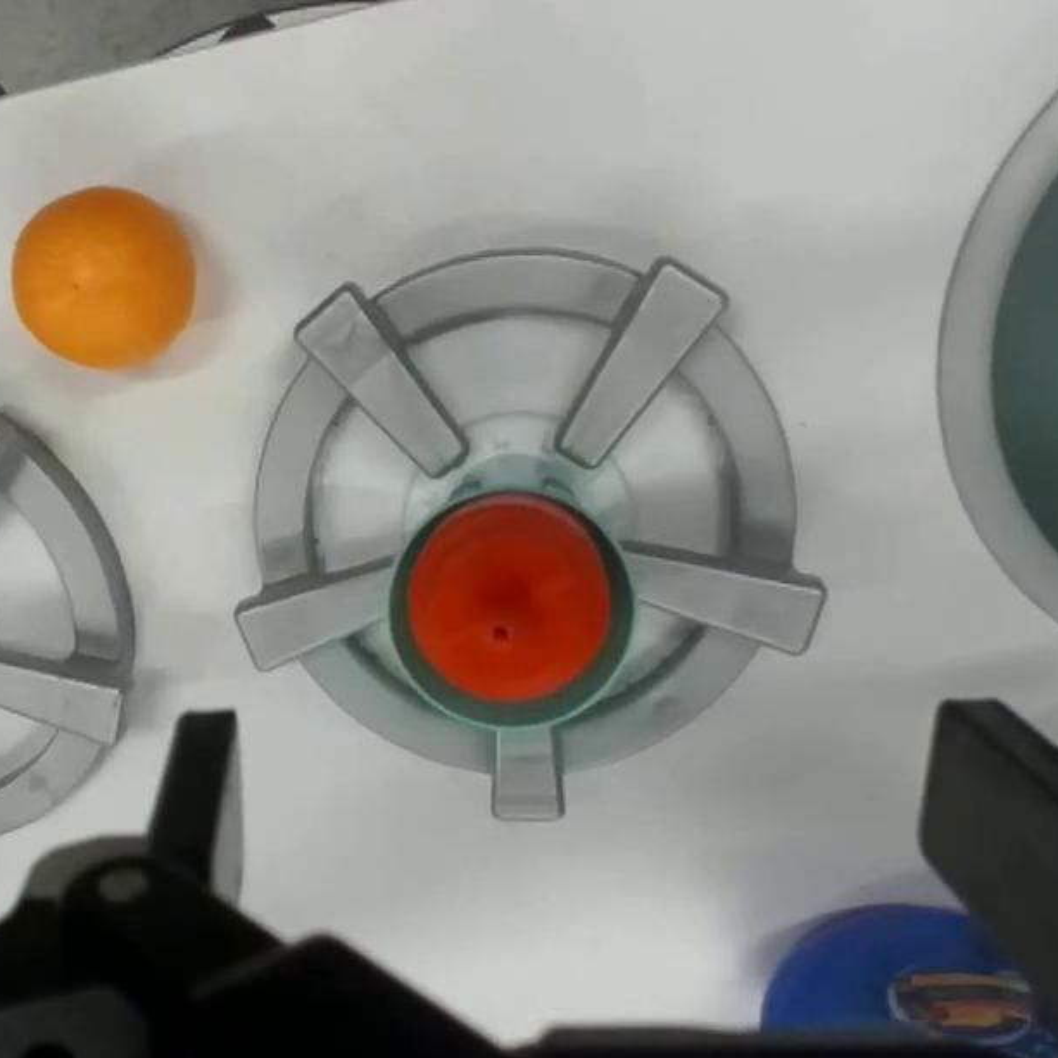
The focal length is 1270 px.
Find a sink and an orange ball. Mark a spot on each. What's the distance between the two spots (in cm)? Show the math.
Sink: pixel (984, 501), depth ≈ 29.6 cm
Orange ball: pixel (102, 277), depth ≈ 28.3 cm
Difference across the image ≈ 21.0 cm
Depth difference = 29.6 − 28.3 = 1.3 cm
Straight-line distance = √(difference across the image² + depth difference²) = √(21.0² + 1.3²) = 21.0 cm
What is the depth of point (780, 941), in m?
0.340
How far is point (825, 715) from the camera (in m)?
0.320
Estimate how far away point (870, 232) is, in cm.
28.6
